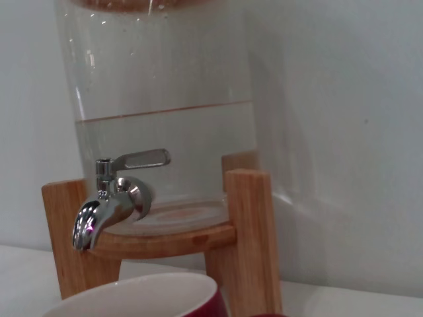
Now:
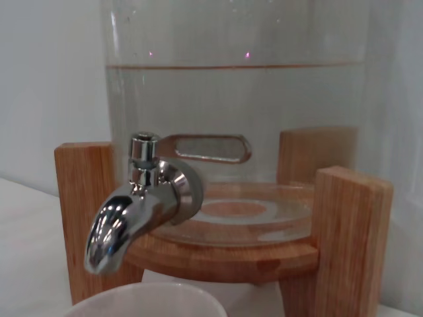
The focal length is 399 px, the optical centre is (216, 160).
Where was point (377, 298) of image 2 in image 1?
[276, 254]
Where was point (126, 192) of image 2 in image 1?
[95, 198]
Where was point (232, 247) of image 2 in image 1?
[176, 233]
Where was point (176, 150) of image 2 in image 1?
[126, 164]
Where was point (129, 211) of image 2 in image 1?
[98, 210]
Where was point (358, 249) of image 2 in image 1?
[255, 218]
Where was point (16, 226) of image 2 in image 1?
[5, 277]
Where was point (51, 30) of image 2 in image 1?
[25, 106]
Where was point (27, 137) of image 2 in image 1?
[8, 200]
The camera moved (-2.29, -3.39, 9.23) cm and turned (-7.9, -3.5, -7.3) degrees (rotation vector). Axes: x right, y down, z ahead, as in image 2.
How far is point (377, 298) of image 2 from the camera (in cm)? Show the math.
Match in image 1: (276, 254)
Lens distortion: small
With the camera's turn undone = (276, 254) rotated by (7.9, 3.5, 7.3) degrees = (291, 206)
Disparity in y = 206 - 298 = -92 px
Pixels from centre = 206 - 160 = 46 px
Depth = (focal length * move down - pixels from centre * move ahead) / disparity = (399 * (-3.39) - 46 * 9.23) / (-92) = (-1352.61 - 424.58) / (-92) = -1777.19 / (-92) = 19.3 cm
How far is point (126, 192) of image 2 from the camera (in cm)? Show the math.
Match in image 1: (95, 198)
Lens distortion: small
With the camera's turn undone = (95, 198) rotated by (7.9, 3.5, 7.3) degrees = (121, 129)
Disparity in y = 129 - 192 = -63 px
Pixels from centre = 129 - 160 = -31 px
Depth = (focal length * move down - pixels from centre * move ahead) / disparity = (399 * (-3.39) - (-31) * 9.23) / (-63) = (-1352.61 - (-286.13)) / (-63) = -1066.48 / (-63) = 16.9 cm
